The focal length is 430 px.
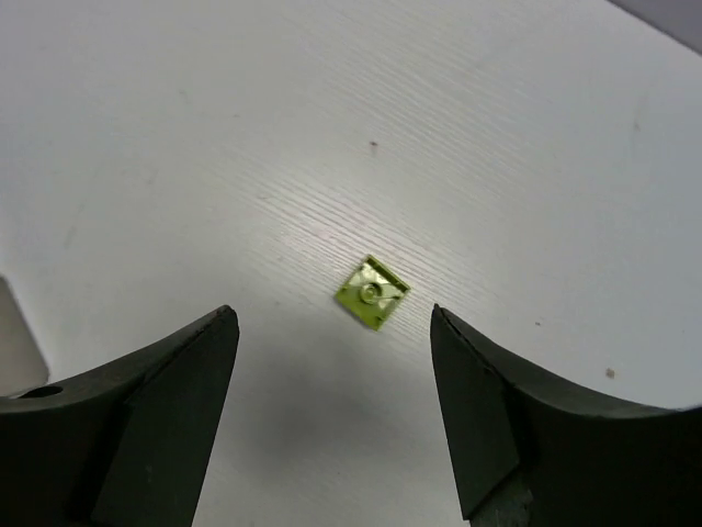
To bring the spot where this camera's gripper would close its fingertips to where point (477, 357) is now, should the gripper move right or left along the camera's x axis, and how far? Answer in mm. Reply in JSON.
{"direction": "right", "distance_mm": 36}

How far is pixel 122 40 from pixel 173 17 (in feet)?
0.118

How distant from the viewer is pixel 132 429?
0.260 ft

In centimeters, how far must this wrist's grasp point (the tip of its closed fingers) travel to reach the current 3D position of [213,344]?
4.2

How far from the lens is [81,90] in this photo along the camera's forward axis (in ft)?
0.878

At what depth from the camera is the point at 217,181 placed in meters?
0.267

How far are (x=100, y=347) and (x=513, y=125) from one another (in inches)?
11.55

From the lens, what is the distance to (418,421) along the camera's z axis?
262 millimetres

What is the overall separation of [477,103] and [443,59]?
0.119 feet

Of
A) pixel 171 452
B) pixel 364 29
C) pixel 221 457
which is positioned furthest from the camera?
pixel 364 29

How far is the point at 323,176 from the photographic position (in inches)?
10.62

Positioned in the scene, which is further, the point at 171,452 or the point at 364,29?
the point at 364,29

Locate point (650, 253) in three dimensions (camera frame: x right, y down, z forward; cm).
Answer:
(19.4, -1.1, 27.5)

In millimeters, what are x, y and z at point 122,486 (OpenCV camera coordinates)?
(-41, 39, 76)

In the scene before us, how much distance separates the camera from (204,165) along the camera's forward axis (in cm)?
26.7

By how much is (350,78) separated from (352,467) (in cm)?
24.2

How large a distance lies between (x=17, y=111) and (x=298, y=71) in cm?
17.8

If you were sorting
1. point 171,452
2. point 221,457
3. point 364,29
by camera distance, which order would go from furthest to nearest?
1. point 364,29
2. point 221,457
3. point 171,452

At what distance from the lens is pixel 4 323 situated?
0.841 ft

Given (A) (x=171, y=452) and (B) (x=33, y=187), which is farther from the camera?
(B) (x=33, y=187)

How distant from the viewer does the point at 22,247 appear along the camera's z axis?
260mm

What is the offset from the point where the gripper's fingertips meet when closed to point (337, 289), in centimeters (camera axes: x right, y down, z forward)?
(-0.2, -0.5, 11.6)

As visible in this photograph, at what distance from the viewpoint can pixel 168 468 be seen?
0.313 feet

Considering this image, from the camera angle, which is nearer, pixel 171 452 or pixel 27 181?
pixel 171 452

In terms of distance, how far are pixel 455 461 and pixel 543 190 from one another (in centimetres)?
21.1

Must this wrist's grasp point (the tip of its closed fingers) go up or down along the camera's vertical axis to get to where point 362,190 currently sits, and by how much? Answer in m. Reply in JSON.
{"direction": "up", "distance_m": 0.066}

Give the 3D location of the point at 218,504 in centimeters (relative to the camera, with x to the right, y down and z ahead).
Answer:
(-7.9, 14.0, 25.4)
